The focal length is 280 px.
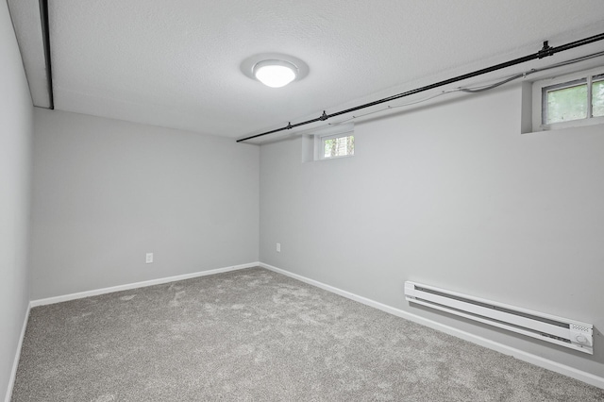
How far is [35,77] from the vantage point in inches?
92.9

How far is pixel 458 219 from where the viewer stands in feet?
8.50

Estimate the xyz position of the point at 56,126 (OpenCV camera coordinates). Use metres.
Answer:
(-2.83, -0.85, 3.28)

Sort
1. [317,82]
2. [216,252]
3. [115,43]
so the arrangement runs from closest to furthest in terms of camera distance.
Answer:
[115,43] → [317,82] → [216,252]

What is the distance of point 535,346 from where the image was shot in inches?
84.4

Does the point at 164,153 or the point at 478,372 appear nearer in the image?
the point at 478,372

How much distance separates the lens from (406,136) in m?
2.97

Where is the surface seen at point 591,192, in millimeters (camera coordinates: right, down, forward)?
(1964, -61, 1933)

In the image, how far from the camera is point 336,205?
3.73 m

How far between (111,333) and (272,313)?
1.47 meters

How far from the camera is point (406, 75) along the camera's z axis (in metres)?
2.20

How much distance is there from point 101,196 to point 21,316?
1.59 metres

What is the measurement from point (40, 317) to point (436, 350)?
12.3ft

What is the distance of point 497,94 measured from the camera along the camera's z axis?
7.66 ft

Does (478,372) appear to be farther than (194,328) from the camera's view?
No

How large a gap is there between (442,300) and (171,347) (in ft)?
7.83

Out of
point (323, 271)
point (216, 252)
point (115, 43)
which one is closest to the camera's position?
point (115, 43)

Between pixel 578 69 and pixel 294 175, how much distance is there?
319 cm

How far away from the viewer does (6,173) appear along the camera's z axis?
1.59 meters

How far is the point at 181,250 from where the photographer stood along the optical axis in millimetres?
4254

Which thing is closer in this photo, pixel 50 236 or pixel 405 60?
pixel 405 60

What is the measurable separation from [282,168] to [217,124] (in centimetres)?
125

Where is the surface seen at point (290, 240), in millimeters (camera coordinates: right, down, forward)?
(-185, 613, 4453)
